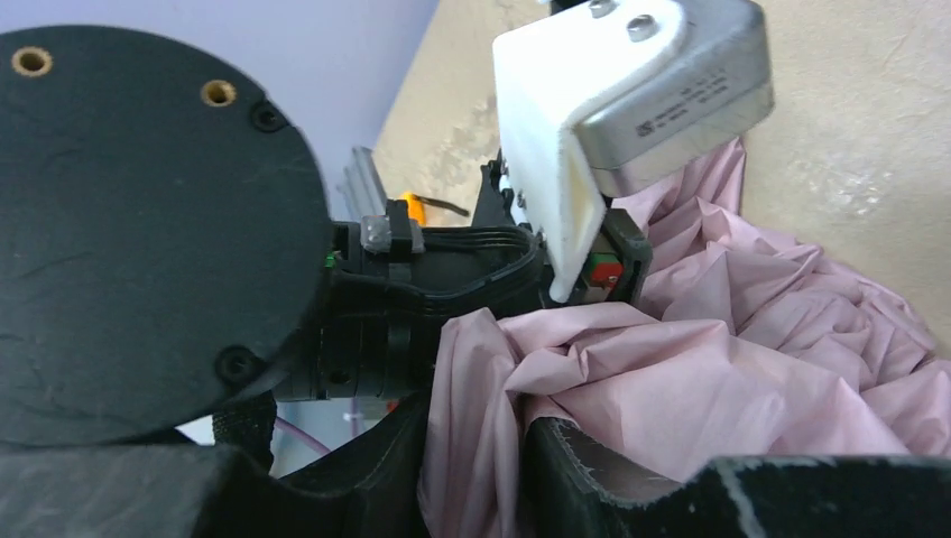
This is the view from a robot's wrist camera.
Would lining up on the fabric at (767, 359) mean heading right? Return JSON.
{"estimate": true}
